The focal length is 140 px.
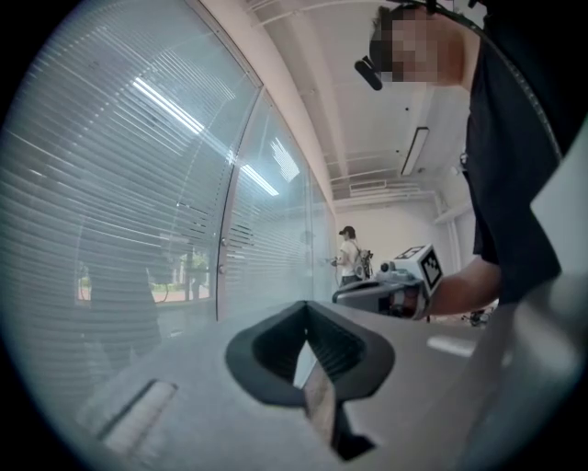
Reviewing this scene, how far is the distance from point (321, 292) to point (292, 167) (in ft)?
4.51

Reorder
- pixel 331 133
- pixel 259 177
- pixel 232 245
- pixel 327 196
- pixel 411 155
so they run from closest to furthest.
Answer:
pixel 232 245 → pixel 259 177 → pixel 411 155 → pixel 331 133 → pixel 327 196

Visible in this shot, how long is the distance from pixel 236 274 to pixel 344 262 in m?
1.51

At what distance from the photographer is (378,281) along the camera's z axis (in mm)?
218

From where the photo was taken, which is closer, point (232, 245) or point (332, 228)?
point (232, 245)

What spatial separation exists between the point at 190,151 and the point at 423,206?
4237 millimetres

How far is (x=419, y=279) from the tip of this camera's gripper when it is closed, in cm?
17.3

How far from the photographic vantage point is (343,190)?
348.0 cm

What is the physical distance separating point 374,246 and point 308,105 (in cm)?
316.5

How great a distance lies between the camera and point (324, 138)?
2239mm

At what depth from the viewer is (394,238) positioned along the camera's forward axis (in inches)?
113.96

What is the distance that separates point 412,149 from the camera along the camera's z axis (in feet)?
4.84

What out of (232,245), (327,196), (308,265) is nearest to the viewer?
(232,245)

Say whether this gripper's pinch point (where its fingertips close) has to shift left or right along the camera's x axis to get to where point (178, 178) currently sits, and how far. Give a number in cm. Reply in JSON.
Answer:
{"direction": "left", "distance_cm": 33.5}

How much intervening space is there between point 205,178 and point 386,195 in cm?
339.7

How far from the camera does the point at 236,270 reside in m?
0.48

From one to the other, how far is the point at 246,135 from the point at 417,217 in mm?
3863

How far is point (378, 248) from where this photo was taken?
301.0cm

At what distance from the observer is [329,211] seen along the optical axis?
2.69 metres

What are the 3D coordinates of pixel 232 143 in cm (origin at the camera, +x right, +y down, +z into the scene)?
(-26.4, -38.3, 49.3)

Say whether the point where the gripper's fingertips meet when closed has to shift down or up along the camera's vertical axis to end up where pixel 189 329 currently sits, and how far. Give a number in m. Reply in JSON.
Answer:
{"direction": "down", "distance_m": 0.213}

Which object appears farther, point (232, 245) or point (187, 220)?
point (232, 245)

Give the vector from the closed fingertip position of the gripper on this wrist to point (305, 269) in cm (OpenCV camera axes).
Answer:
(7.5, 24.5, 104.4)

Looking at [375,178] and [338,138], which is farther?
[375,178]

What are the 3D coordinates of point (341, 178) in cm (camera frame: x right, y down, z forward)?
(109.8, -135.2, 312.3)

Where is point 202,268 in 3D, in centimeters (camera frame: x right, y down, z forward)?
(-27.9, 10.2, 36.4)

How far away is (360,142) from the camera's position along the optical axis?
85.27 inches
